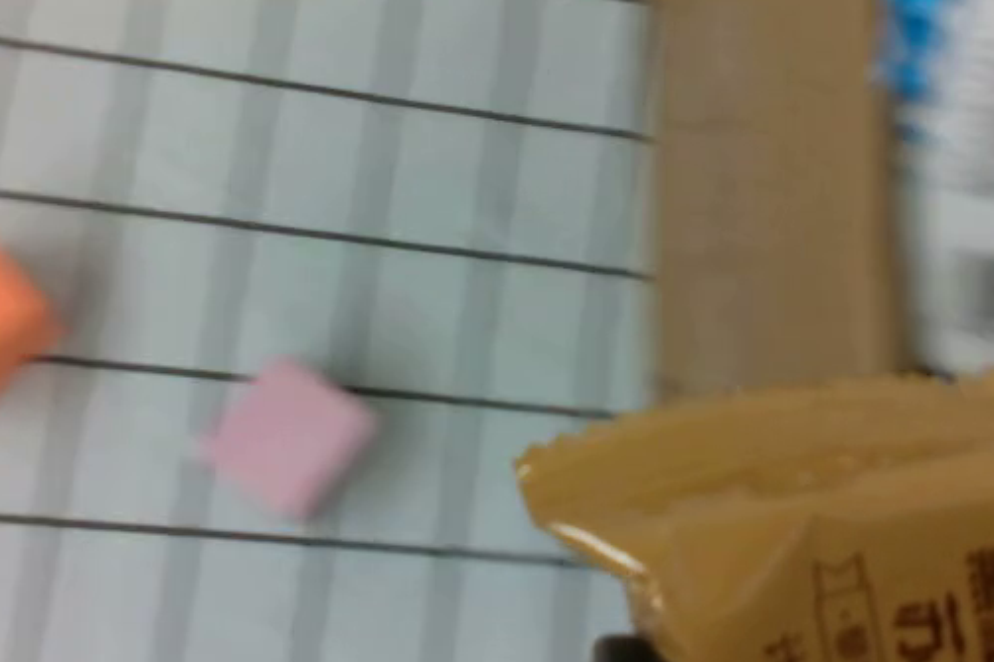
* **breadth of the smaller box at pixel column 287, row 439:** 3.4 cm
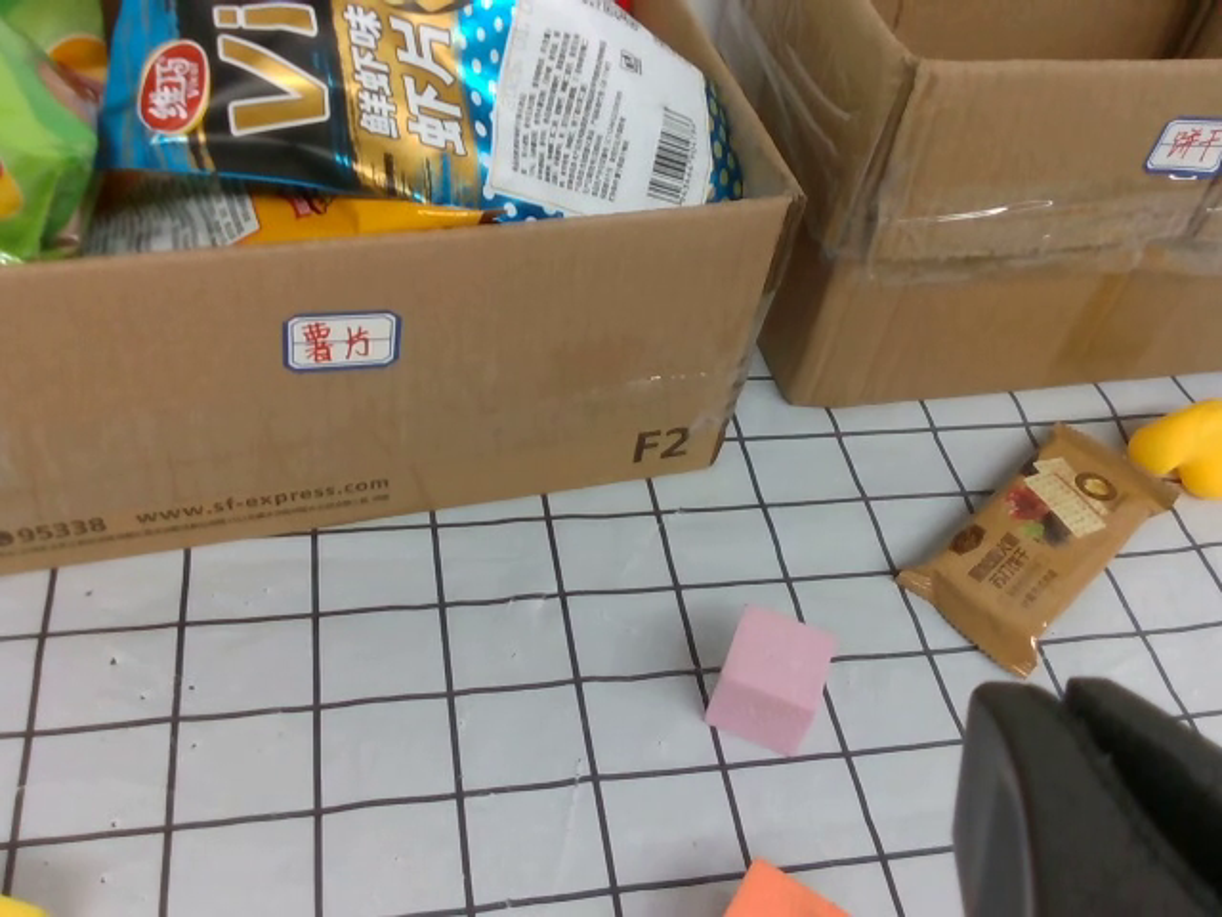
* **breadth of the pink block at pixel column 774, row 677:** 3.4 cm
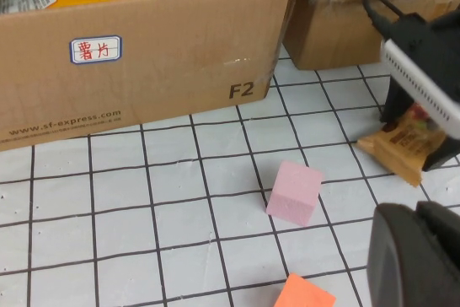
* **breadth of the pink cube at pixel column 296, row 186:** 3.5 cm
